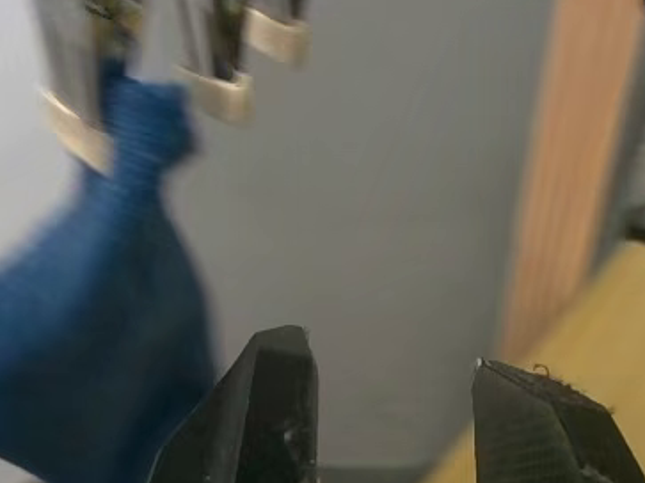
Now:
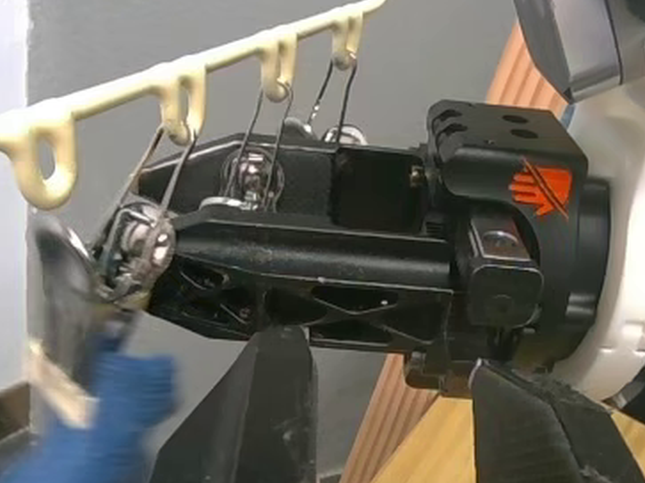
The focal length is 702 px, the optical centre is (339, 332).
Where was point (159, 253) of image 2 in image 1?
moved
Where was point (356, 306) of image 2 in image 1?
moved
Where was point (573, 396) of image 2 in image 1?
on the gripper
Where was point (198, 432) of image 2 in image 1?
on the gripper
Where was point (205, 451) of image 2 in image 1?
on the gripper
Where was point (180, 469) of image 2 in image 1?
on the gripper
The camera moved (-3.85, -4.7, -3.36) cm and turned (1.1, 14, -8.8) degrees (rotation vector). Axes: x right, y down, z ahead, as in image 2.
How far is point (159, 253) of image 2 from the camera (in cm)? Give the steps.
Match in image 1: it moved, so can't triangulate
Depth by eye ≈ 12.0 cm
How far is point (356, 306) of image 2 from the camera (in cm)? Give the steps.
Match in image 1: it moved, so can't triangulate
Depth by eye ≈ 13.3 cm
